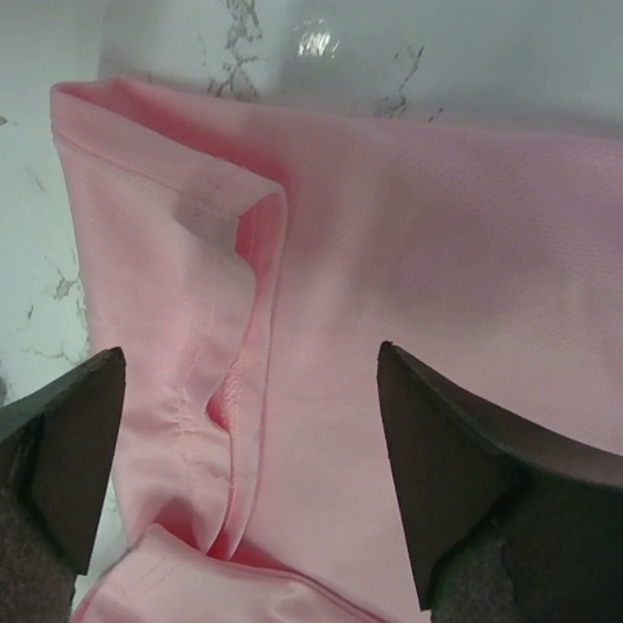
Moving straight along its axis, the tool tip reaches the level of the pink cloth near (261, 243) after 33 mm.
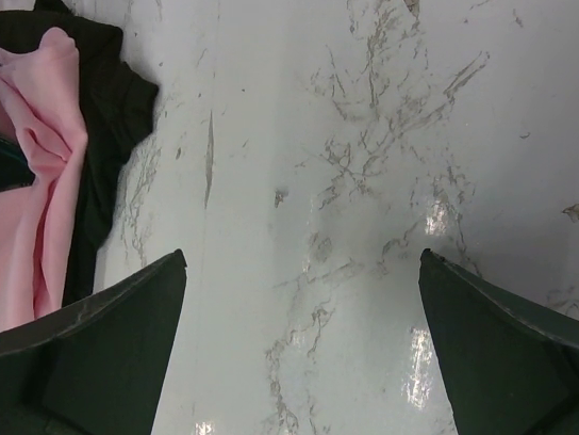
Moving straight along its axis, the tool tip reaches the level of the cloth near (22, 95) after 161 mm.
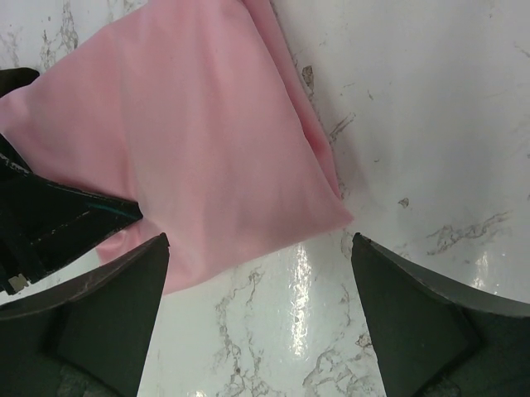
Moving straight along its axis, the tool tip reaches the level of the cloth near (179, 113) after 108 mm.
